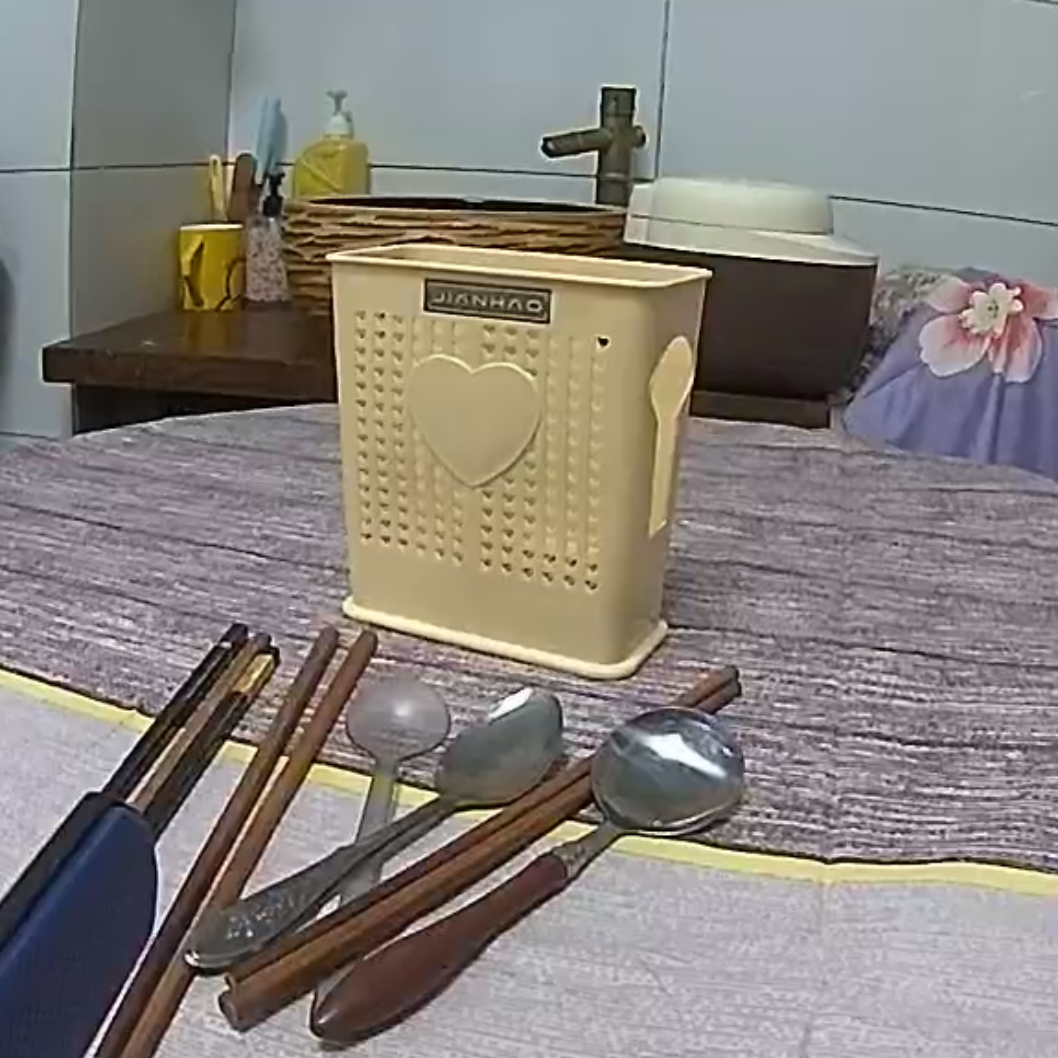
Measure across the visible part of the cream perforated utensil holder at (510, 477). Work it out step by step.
Real span ≈ 16.2 cm
Edges: (481, 652), (519, 252)
Span in pixels = √((519 - 481)² + (652 - 252)²) = 402 px
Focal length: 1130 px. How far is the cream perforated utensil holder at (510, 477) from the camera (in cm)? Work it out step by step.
Depth = focal length · real span / span in pixels = 1130 · 16.2 / 402 = 45.5 cm
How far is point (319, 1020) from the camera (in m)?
0.235
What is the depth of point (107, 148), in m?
1.155
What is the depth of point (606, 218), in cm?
112.0
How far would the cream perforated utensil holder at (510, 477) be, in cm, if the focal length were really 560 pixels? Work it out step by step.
Depth = focal length · real span / span in pixels = 560 · 16.2 / 402 = 22.6 cm
